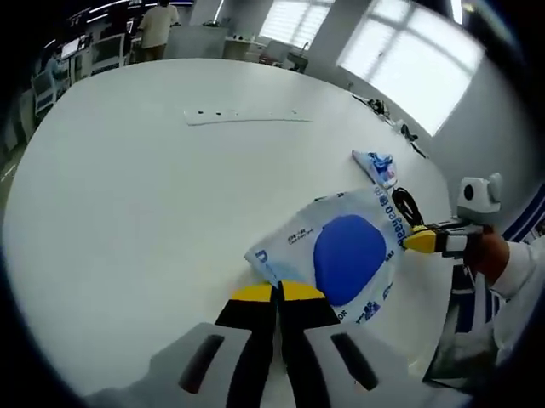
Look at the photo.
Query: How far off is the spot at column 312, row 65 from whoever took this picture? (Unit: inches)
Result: 91.5 inches.
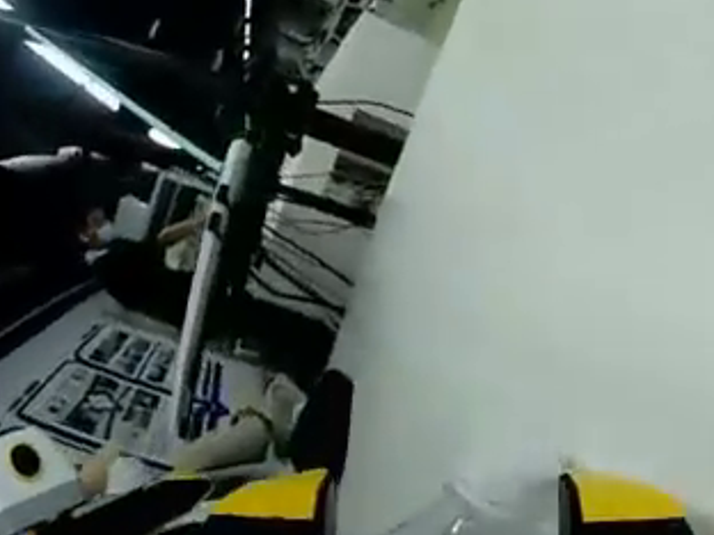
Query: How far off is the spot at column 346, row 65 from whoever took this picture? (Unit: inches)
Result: 68.3 inches.
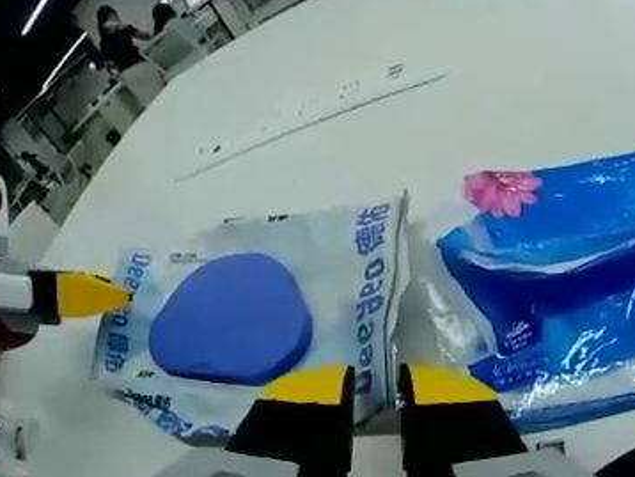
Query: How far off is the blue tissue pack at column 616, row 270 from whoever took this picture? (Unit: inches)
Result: 3.5 inches.
